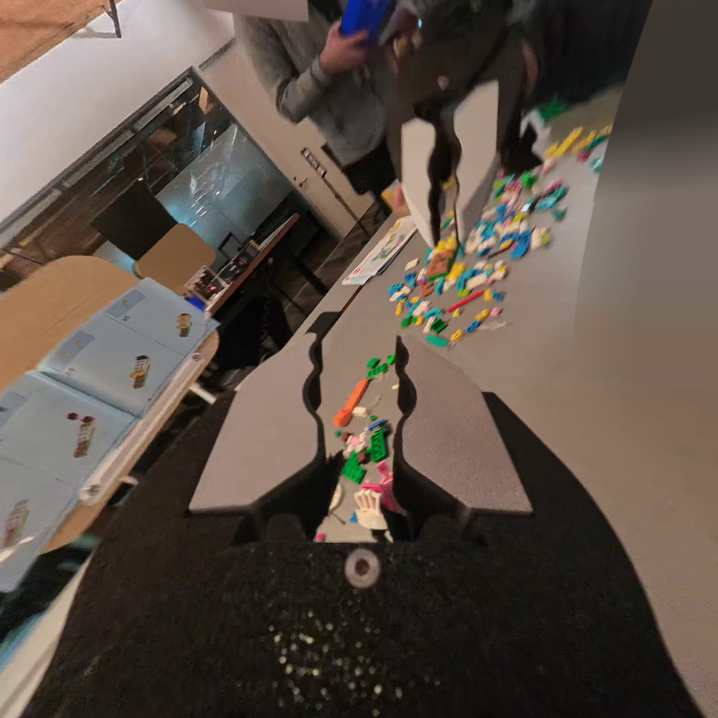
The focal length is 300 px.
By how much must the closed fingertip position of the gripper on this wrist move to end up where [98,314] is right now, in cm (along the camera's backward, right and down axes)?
(-25.9, -34.9, -5.0)

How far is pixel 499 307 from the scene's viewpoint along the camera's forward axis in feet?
1.080

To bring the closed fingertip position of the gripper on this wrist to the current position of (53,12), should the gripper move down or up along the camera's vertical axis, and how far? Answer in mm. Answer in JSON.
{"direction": "up", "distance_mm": 2991}

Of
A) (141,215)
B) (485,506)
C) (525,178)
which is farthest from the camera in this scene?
(141,215)

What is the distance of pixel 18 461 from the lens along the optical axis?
320 millimetres

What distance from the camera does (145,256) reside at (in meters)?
1.441

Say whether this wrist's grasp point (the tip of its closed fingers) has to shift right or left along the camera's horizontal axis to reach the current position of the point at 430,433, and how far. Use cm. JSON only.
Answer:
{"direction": "right", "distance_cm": 1.8}

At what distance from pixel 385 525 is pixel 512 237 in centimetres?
37.6

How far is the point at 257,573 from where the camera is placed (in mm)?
49

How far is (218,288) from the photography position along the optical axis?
1765 millimetres

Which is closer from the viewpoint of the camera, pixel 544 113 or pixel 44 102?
pixel 544 113

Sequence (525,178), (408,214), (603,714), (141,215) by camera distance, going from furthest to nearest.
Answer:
(141,215), (408,214), (525,178), (603,714)

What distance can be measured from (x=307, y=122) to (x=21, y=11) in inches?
102.85

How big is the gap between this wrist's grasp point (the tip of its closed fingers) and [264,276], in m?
1.750

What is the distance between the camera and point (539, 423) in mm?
223

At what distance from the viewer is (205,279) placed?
67.44 inches

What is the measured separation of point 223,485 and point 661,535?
0.207 m

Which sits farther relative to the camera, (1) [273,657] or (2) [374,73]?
(2) [374,73]

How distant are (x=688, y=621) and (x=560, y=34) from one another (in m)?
0.363

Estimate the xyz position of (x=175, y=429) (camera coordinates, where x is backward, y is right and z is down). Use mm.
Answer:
(-2095, -1276, 490)

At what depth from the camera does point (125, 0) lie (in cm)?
289.8

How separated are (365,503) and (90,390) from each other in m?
0.383

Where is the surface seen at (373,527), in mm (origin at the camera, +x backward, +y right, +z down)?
(-191, 9, 107)

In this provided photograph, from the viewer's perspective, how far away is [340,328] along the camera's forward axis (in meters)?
0.587

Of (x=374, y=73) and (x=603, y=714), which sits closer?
(x=603, y=714)

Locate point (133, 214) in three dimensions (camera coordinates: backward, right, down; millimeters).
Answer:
(-1352, -1013, -647)

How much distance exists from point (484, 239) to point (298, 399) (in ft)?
1.428
